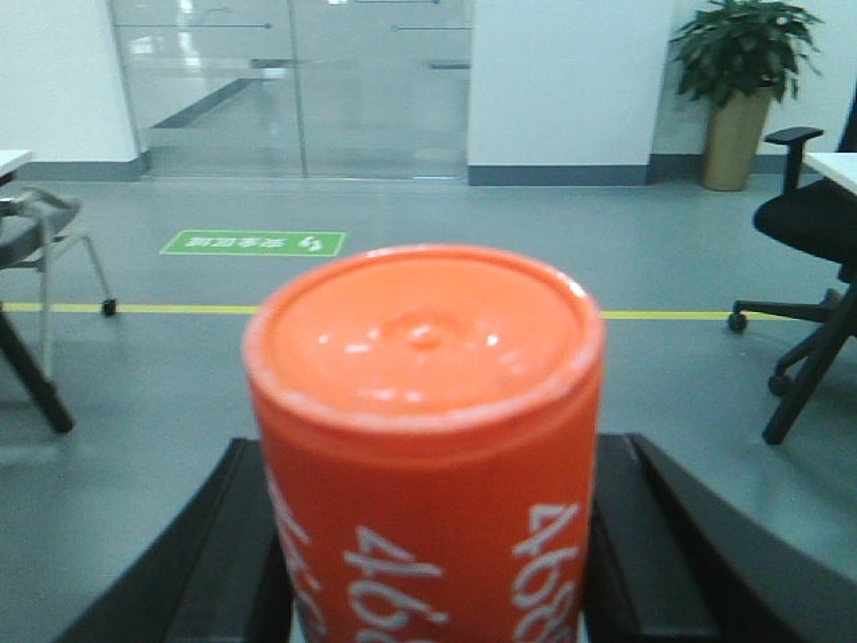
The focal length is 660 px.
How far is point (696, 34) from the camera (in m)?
3.239
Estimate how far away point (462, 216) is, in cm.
320.1
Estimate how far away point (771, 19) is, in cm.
306.2
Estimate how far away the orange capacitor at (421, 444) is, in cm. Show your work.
Real size ≈ 3.9 cm
Edges: (263, 444), (593, 444)
Apparent size = 593 - 263 = 330 px
Depth = focal length × real size / apparent size = 660 × 3.9 / 330 = 7.8 cm
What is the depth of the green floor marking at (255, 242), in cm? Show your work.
Real size ≈ 77.1 cm
Edges: (170, 241), (342, 244)
Apparent size = √((342 - 170)² + (244 - 241)²) = 172 px
Depth = focal length × real size / apparent size = 660 × 77.1 / 172 = 295.8 cm
